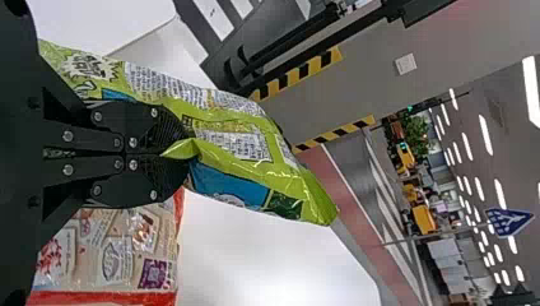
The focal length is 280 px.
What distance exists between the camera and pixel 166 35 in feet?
1.55

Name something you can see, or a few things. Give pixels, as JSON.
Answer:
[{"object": "green snack bag", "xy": [236, 137]}]

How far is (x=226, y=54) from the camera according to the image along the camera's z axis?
225.9 cm

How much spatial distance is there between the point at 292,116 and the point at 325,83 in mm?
404

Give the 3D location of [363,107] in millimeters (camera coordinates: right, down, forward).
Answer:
(718, -355, 2226)

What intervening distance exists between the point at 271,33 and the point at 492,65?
7.909 feet

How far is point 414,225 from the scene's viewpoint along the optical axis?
22.766 ft

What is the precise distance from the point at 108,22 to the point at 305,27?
223.8 cm

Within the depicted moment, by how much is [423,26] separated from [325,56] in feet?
2.18

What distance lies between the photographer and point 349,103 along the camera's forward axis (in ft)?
7.30

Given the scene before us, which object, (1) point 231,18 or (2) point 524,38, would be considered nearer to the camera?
(2) point 524,38

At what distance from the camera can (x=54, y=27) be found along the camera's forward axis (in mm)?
276

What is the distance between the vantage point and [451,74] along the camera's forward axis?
195.8 centimetres

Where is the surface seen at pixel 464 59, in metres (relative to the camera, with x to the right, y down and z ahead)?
(1.308, -0.638, 1.890)

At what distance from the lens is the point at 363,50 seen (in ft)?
6.46

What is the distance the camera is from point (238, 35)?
2585 mm

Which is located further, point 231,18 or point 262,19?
point 262,19

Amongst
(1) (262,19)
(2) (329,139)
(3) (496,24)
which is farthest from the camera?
(1) (262,19)
